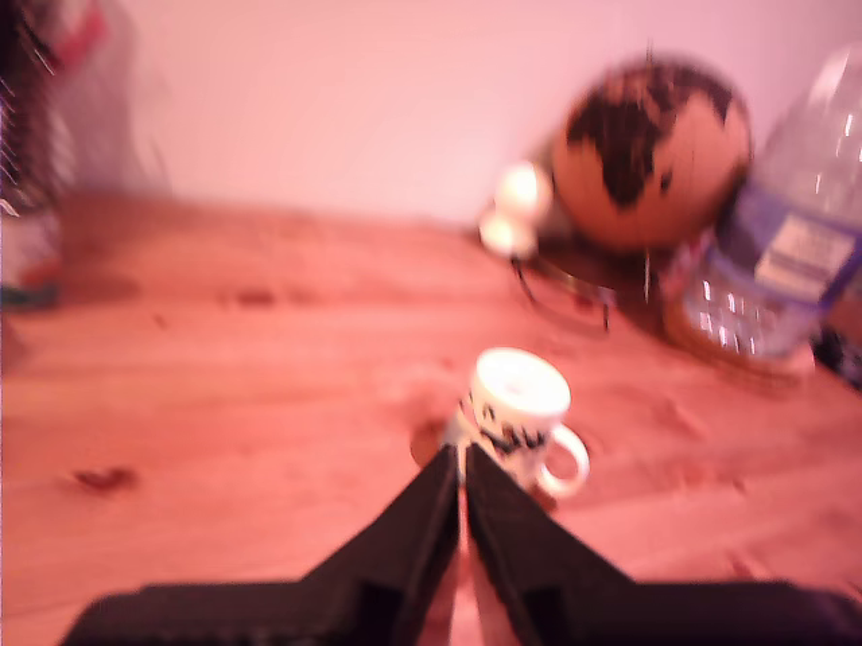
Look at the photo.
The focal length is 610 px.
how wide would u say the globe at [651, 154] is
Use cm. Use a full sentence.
To fit around the globe at [651, 154], the fingers should spread 21.4 centimeters.

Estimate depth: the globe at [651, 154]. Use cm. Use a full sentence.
Relative to the camera, the globe at [651, 154] sits at a depth of 69.8 centimeters.

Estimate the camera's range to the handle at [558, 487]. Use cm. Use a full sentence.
The depth of the handle at [558, 487] is 47.1 centimeters.

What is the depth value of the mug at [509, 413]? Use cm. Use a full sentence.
The estimated depth of the mug at [509, 413] from the camera is 41.6 centimeters.

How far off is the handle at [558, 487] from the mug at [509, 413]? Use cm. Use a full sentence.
The Euclidean distance from the mug at [509, 413] to the handle at [558, 487] measures 9.5 centimeters.

